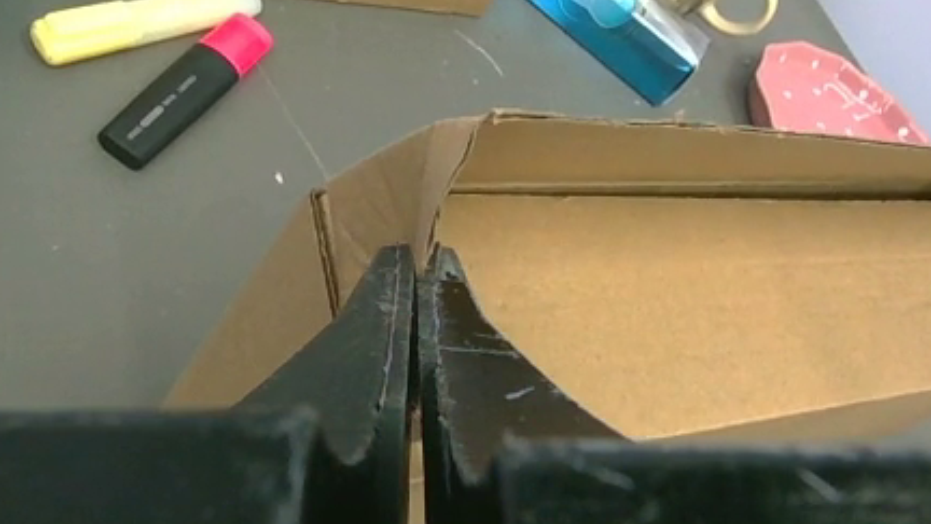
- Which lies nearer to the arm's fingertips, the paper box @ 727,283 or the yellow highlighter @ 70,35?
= paper box
